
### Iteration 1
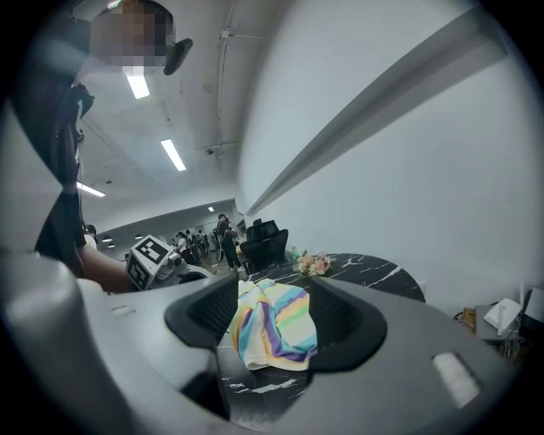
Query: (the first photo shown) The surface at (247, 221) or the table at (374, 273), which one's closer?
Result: The table at (374, 273)

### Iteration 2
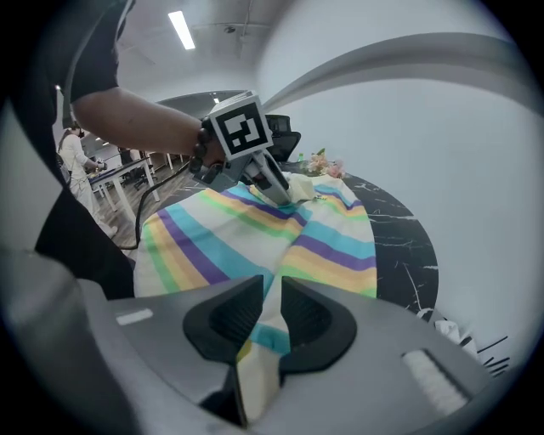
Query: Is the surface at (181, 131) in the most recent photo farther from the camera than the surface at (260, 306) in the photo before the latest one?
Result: No
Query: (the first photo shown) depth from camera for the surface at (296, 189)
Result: 143 cm
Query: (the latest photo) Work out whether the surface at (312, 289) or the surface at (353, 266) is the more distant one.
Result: The surface at (353, 266)
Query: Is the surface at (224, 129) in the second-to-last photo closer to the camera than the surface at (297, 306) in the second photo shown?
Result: No
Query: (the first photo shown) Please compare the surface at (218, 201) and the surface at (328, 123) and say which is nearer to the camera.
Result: The surface at (328, 123)
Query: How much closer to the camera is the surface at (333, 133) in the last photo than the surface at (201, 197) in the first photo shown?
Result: 288 cm
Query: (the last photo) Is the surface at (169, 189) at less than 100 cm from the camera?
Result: No
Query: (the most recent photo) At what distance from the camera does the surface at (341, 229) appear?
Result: 21 cm
